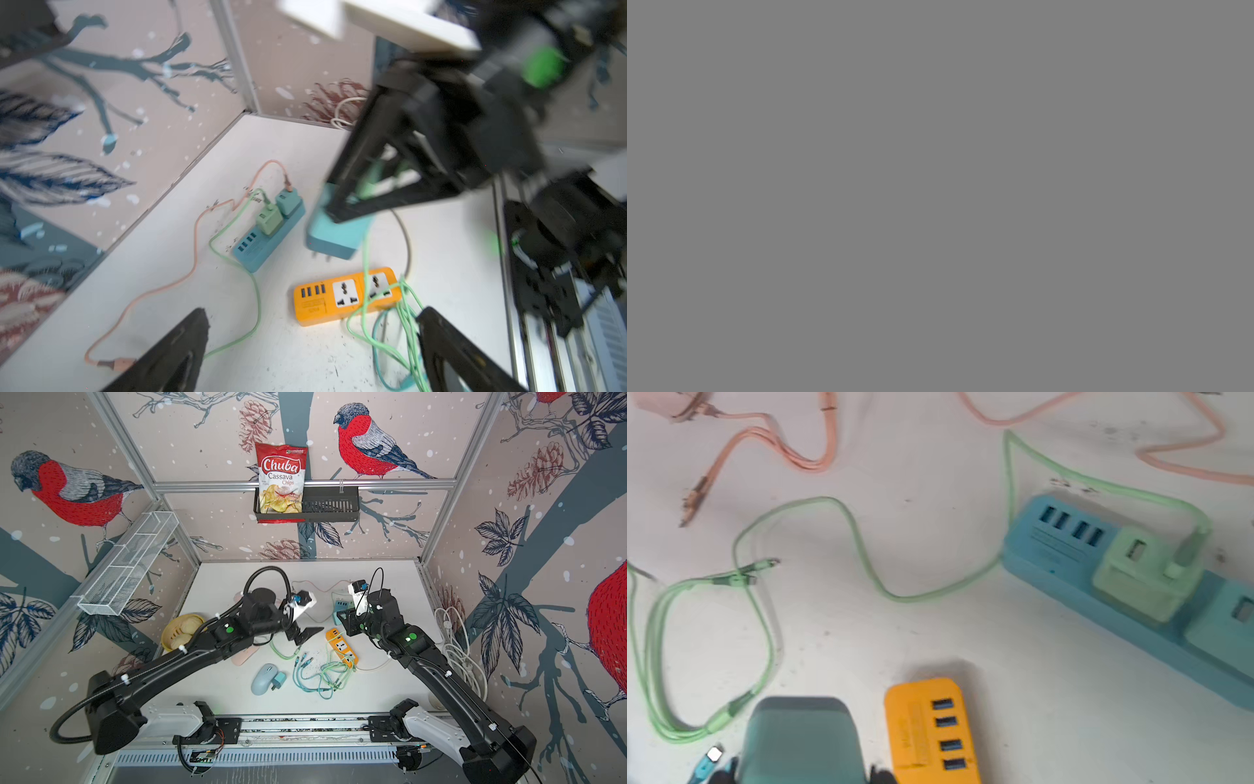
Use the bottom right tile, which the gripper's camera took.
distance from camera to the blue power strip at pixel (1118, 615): 33 cm
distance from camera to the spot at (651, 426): 46 cm
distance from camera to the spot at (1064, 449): 41 cm
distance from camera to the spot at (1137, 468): 40 cm
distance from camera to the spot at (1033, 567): 34 cm
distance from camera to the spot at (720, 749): 34 cm
